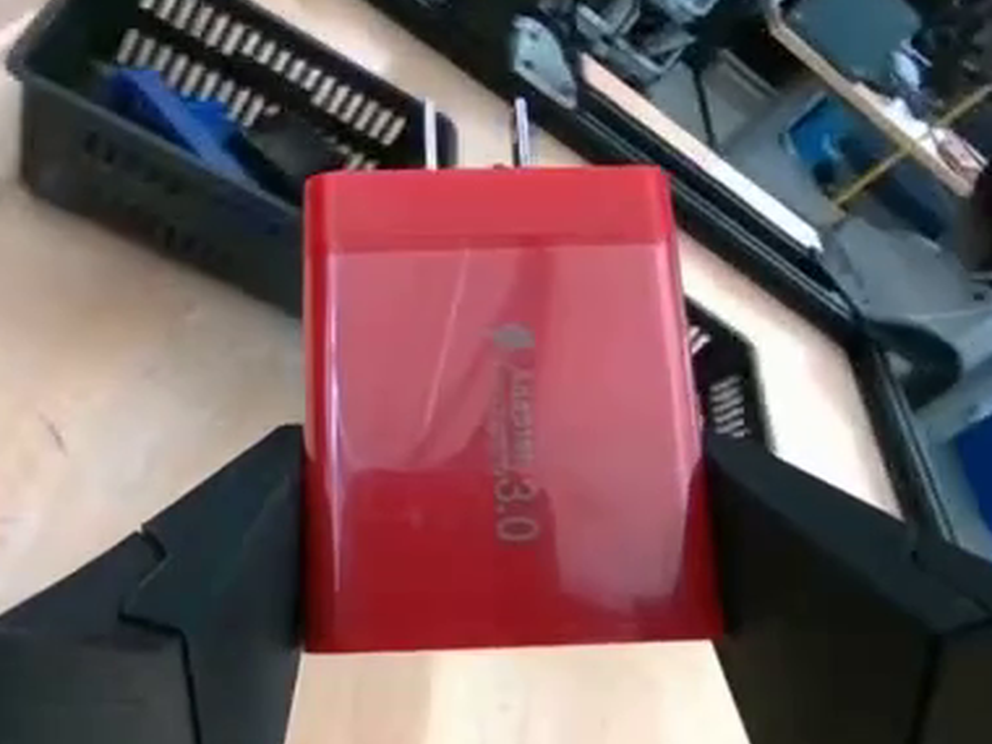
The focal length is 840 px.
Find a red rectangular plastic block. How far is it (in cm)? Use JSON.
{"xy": [510, 520], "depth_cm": 8.7}
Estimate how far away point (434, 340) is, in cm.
9.2
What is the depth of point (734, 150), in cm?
227.6
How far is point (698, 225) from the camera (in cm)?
57.5
